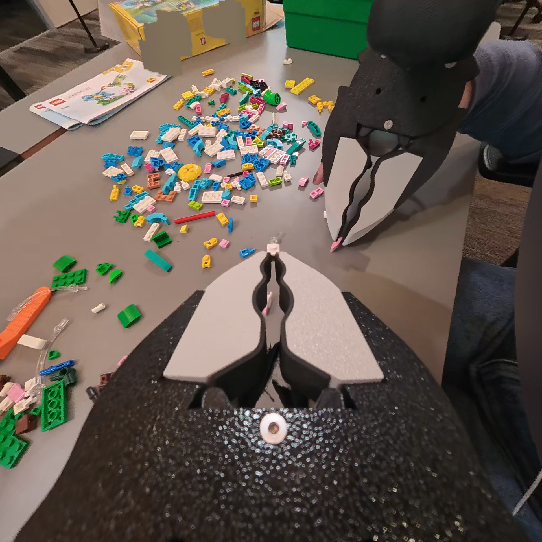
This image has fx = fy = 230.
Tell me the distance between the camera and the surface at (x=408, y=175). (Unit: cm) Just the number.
17.7
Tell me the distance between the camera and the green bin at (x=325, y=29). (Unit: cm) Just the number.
41.0
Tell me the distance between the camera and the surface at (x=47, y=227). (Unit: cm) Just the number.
27.4
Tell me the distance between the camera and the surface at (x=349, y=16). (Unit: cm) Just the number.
37.9
